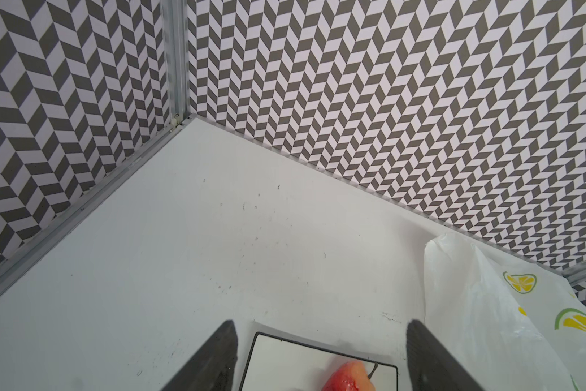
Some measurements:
how much the gripper must go left-right, up-down and front-back for touching the larger red-yellow fruit near (349, 378)? [centimetres] No need to be exact. Count left and up and forward as positive.

-5, -26, 13

